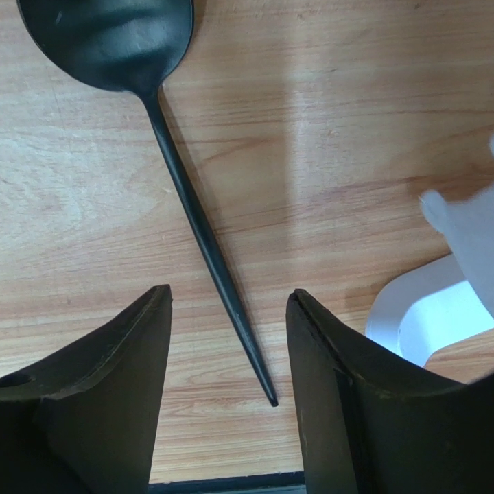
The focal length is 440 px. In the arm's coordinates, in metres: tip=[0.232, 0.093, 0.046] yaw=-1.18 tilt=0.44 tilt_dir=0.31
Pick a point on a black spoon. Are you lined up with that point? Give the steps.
Black spoon: pixel (116, 42)
Spot straight below the gripper: (224, 252)
Gap right in the image ≈ -0.034 m
Gap up in the image ≈ 0.079 m
Image right, in the arm's axes = (cos(yaw), sin(yaw)) = (cos(-1.18), sin(-1.18)) = (0.381, -0.925)
Image up, in the arm's axes = (-sin(yaw), cos(yaw)) = (0.925, 0.381)
Move = gap right × image right + gap up × image up = -0.034 × (0.381, -0.925) + 0.079 × (0.925, 0.381) = (0.060, 0.062) m
Goal = tip + move = (0.232, 0.093) + (0.060, 0.062) = (0.292, 0.155) m
Distance to move = √(0.060² + 0.062²) = 0.086 m
Lined up (within 0.02 m)? 0.086 ≥ 0.02, so no
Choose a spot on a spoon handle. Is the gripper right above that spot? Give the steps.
Spoon handle: pixel (202, 228)
Spot straight below the gripper: (224, 252)
Gap right in the image ≈ -0.009 m
Gap up in the image ≈ 0.012 m
Image right, in the arm's axes = (cos(yaw), sin(yaw)) = (cos(-1.18), sin(-1.18)) = (0.381, -0.925)
Image up, in the arm's axes = (-sin(yaw), cos(yaw)) = (0.925, 0.381)
Move = gap right × image right + gap up × image up = -0.009 × (0.381, -0.925) + 0.012 × (0.925, 0.381) = (0.008, 0.013) m
Goal = tip + move = (0.232, 0.093) + (0.008, 0.013) = (0.240, 0.106) m
Distance to move = √(0.008² + 0.013²) = 0.015 m
Lined up (within 0.02 m)? 0.015 < 0.02, so yes
